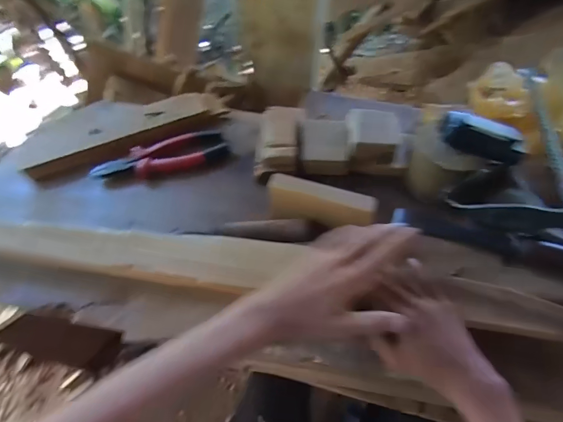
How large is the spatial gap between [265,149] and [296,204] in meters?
0.120

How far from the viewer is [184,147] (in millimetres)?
525

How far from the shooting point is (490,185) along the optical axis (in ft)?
1.450

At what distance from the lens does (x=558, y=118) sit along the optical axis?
57.5 centimetres

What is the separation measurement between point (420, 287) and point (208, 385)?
876 millimetres

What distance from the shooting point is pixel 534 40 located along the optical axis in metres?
1.645

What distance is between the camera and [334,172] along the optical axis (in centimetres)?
48.6

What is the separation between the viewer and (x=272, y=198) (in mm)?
417

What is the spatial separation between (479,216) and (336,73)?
6.563 ft

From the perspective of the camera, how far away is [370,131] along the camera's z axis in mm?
476

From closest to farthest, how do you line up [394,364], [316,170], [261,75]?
[394,364] → [316,170] → [261,75]

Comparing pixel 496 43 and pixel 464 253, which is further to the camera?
pixel 496 43

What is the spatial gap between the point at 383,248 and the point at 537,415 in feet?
0.858

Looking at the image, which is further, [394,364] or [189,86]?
[189,86]

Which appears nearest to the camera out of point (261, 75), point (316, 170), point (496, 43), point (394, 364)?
point (394, 364)

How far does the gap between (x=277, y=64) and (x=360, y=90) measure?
1.512 meters

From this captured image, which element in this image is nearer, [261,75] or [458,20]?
[261,75]

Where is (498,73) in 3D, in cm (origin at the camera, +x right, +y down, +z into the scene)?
(42.6, -26.9, 65.1)

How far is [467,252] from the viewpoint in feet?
1.313

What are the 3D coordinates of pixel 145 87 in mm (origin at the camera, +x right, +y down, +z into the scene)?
(-260, -239, 688)

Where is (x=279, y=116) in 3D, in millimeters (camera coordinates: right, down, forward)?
(-1, -142, 519)

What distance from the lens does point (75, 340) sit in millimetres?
832

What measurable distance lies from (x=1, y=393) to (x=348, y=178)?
1.420 meters
